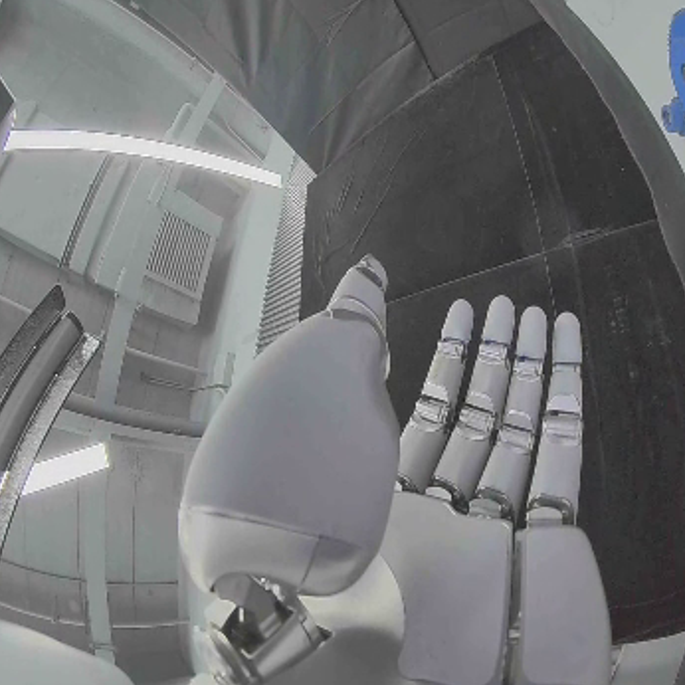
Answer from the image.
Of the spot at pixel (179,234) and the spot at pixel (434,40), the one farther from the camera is the spot at pixel (179,234).
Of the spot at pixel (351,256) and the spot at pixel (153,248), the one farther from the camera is the spot at pixel (153,248).
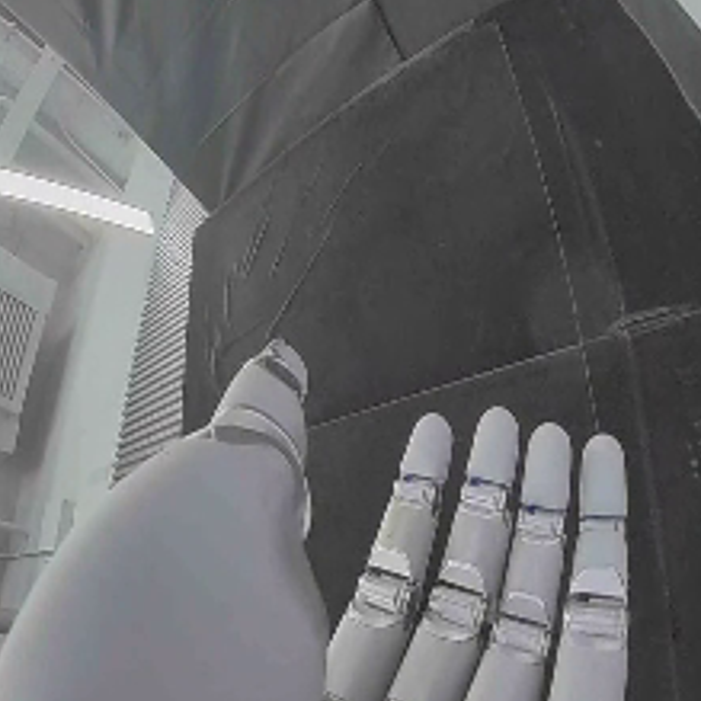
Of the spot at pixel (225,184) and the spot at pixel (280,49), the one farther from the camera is the spot at pixel (225,184).
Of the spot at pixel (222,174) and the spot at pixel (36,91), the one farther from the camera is the spot at pixel (36,91).
